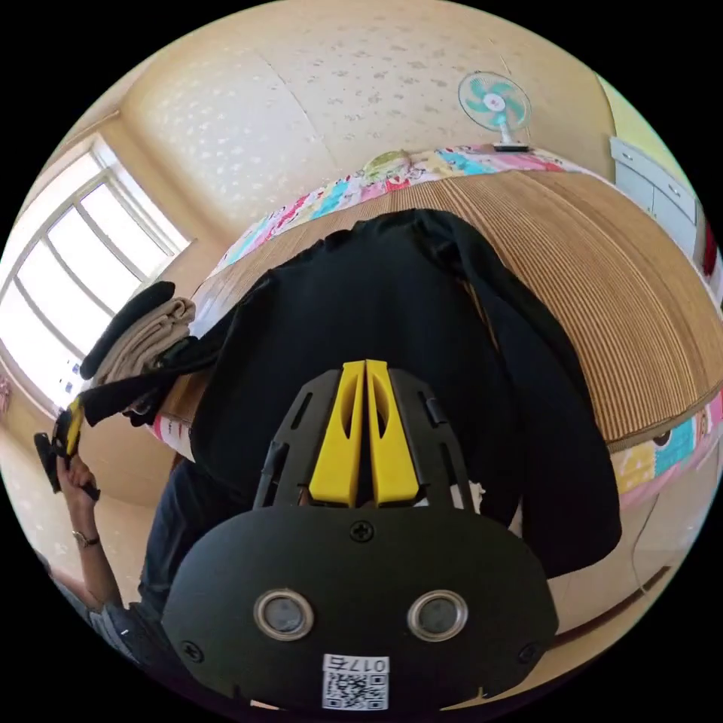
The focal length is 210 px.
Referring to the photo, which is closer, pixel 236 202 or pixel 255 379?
pixel 255 379

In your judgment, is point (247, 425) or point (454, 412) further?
point (247, 425)

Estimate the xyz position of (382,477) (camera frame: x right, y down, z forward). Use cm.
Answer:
(0.7, 3.5, 6.4)

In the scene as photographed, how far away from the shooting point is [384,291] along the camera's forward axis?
0.918 ft

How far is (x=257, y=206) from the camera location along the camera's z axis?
1275 mm

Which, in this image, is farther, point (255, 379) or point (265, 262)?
point (265, 262)

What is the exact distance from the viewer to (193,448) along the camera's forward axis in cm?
27.2

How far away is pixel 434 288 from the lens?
24.6 centimetres

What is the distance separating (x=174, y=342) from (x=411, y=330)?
63.8 cm

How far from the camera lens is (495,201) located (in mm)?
330

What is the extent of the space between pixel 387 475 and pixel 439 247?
12.39 inches

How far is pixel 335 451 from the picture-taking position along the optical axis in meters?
0.072

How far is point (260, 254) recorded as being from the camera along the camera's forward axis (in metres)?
0.730

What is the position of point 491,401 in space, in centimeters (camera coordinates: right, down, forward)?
(11.8, 2.9, 16.9)

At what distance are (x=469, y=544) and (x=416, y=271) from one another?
0.976 feet

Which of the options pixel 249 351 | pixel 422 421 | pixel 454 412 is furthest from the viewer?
pixel 249 351

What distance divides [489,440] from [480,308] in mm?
154

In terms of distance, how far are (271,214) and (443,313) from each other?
1.764m

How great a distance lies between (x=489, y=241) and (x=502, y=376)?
25.2cm

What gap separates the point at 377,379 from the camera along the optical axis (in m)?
0.105

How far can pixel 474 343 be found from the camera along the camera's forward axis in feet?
0.657

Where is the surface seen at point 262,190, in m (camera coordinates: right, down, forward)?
(-0.756, -1.362, 1.159)

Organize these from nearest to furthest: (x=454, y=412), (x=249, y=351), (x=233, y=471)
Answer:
(x=454, y=412), (x=233, y=471), (x=249, y=351)
